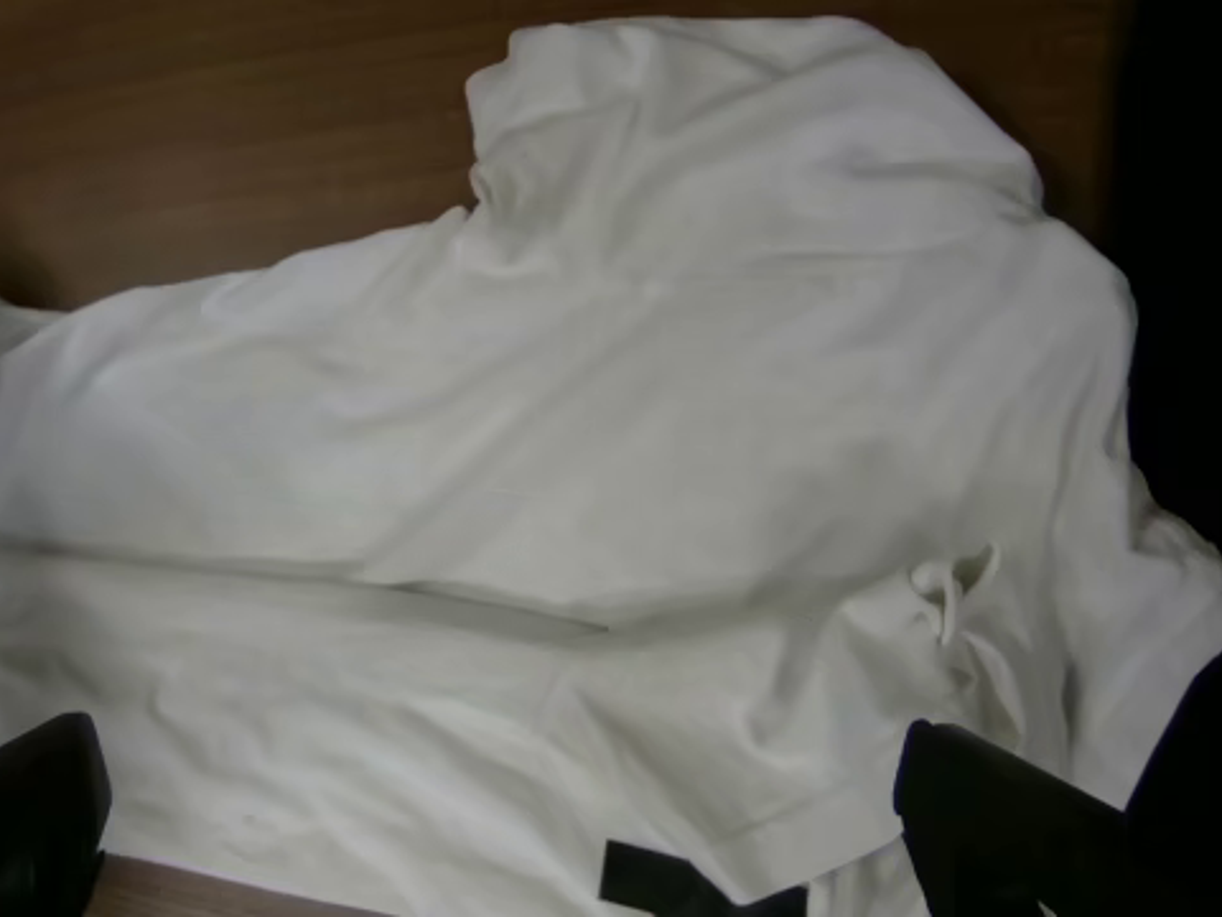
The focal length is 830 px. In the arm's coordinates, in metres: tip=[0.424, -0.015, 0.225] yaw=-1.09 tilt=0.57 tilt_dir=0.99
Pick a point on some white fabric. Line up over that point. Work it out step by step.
White fabric: at (507, 523)
Spot straight below the gripper: (704, 587)
Error right in the image ≈ -0.079 m
Error up in the image ≈ 0.024 m
Image right, in the arm's axes = (cos(yaw), sin(yaw)) = (cos(-1.09), sin(-1.09)) = (0.462, -0.887)
Image up, in the arm's axes = (-sin(yaw), cos(yaw)) = (0.887, 0.462)
Move = error right × image right + error up × image up = -0.079 × (0.462, -0.887) + 0.024 × (0.887, 0.462) = (-0.015, 0.081) m
New position = tip + move = (0.424, -0.015) + (-0.015, 0.081) = (0.409, 0.066) m
Distance to move = √((-0.015)² + 0.081²) = 0.082 m
Lined up to begin with (within 0.02 m)? 0.082 ≥ 0.02, so no
